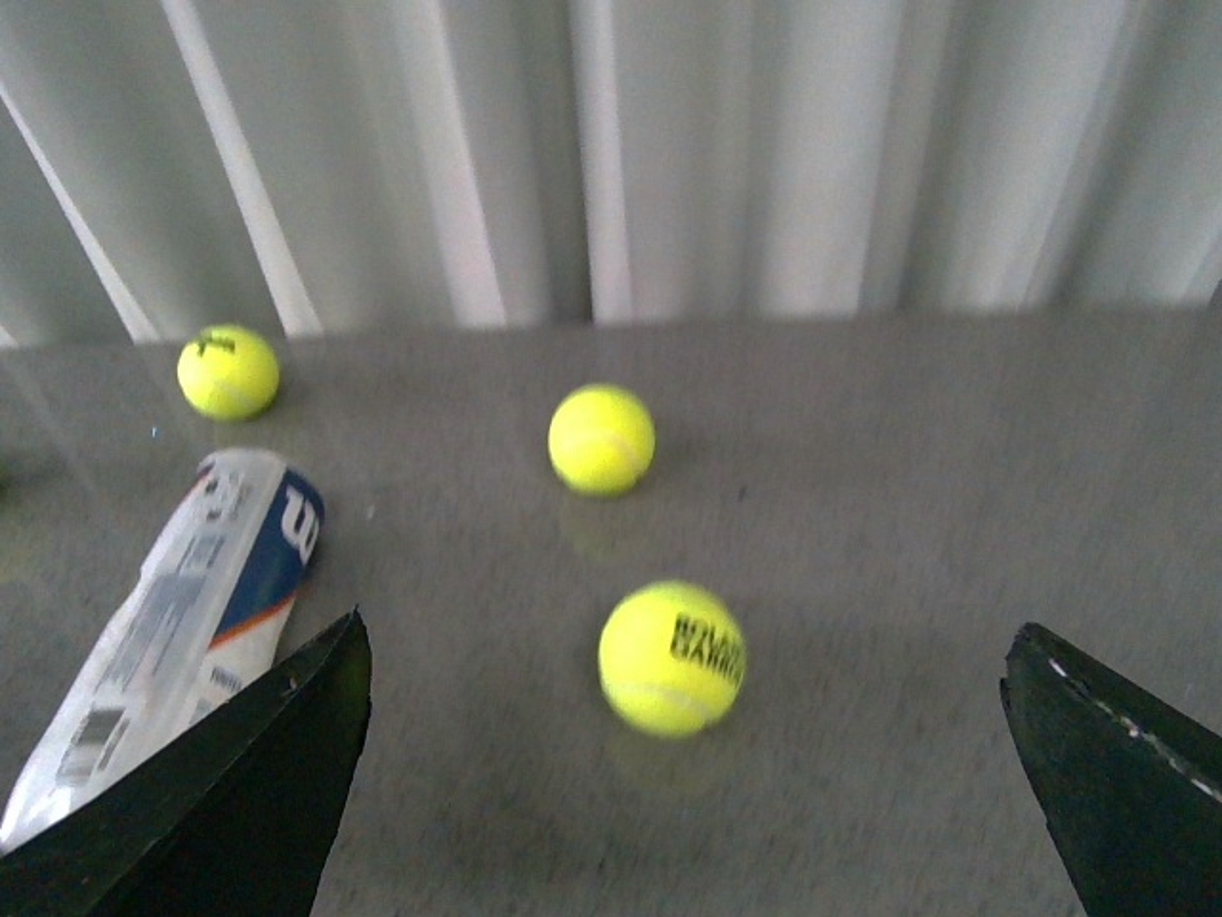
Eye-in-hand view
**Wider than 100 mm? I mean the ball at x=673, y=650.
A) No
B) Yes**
A) No

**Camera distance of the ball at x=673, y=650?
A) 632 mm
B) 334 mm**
B) 334 mm

